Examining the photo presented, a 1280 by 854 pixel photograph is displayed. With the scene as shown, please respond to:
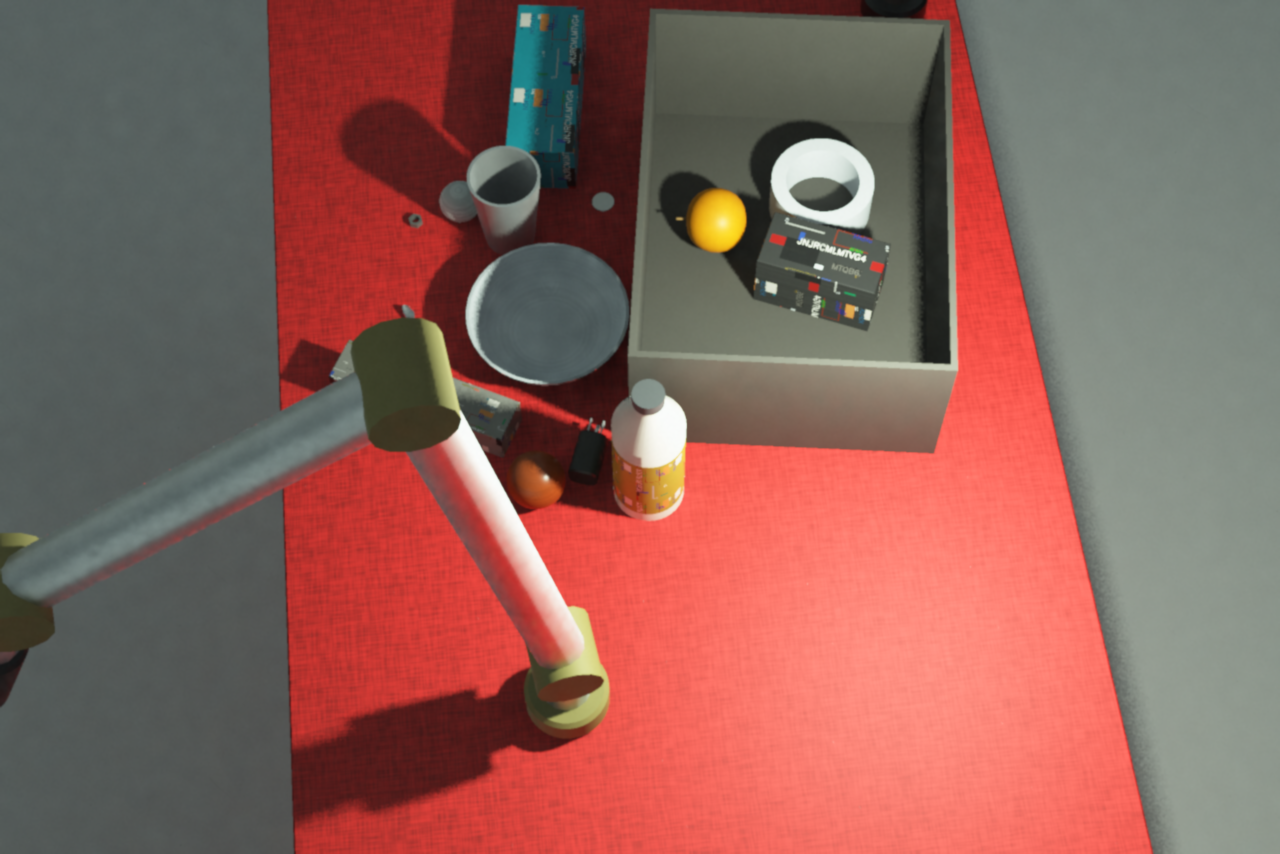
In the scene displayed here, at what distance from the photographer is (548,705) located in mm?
1808

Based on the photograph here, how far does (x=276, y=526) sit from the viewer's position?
2.857m

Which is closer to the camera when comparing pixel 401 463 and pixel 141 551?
pixel 141 551

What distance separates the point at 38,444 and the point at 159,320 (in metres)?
0.260

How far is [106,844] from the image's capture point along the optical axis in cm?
264.6

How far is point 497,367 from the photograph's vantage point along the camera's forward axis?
1.960 meters

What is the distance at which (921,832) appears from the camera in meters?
1.788

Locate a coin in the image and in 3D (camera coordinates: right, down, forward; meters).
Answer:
[603,202], at (-0.038, -0.236, 2.095)

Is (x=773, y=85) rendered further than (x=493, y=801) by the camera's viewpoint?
Yes

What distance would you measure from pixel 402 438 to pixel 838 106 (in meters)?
0.999

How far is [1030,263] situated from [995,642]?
1292 millimetres

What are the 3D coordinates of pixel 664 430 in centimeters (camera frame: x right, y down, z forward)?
(2.2, 0.3, 179.6)

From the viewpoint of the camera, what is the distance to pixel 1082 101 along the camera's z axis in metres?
3.190

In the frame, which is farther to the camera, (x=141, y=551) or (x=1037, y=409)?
(x=1037, y=409)

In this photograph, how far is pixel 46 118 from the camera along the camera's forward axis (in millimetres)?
3185

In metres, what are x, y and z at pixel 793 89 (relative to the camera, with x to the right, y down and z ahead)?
(0.161, -0.355, 2.096)

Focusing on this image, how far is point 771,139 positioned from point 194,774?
3.972ft

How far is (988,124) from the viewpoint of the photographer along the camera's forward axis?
124.81 inches

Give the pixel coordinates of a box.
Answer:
(821,271)
